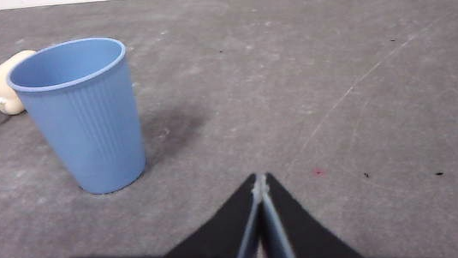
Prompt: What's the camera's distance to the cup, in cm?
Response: 24.0 cm

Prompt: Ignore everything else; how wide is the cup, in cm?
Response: 6.7 cm

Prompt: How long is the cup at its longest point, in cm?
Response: 11.9 cm

